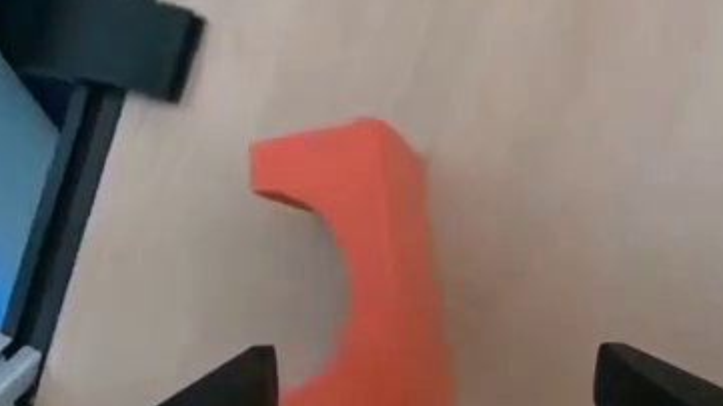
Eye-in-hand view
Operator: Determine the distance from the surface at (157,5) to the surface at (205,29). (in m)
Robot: Around 0.014 m.
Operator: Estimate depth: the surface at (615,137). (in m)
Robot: Around 0.138 m.
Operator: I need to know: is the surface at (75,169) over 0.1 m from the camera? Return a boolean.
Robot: True
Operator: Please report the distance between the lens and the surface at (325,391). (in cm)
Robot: Around 12.2 cm.
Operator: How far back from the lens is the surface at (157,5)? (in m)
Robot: Around 0.182 m.
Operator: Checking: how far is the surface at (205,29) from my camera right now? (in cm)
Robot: Around 18.2 cm.
